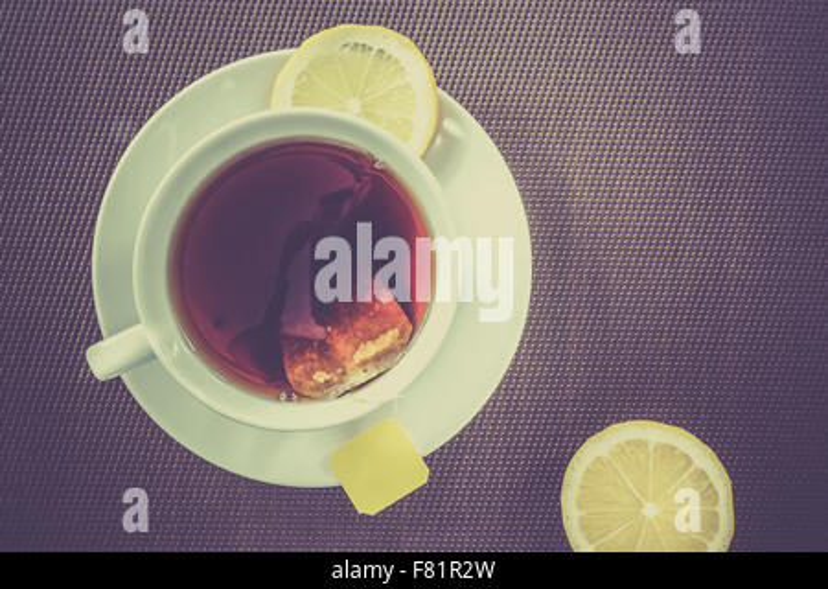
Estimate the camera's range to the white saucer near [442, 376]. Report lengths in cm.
That's 33.8 cm.
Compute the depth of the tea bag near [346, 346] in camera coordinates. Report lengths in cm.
Maybe 35.0 cm.
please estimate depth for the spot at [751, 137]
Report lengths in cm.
Approximately 37.1 cm.
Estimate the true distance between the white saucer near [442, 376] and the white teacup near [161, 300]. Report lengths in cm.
Estimated: 9.4 cm.
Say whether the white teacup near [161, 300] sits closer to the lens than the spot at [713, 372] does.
yes
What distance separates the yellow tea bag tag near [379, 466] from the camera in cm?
Depth: 33.9 cm.
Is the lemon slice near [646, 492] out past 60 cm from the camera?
no
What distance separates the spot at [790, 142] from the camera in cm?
Roughly 37.1 cm from the viewpoint.
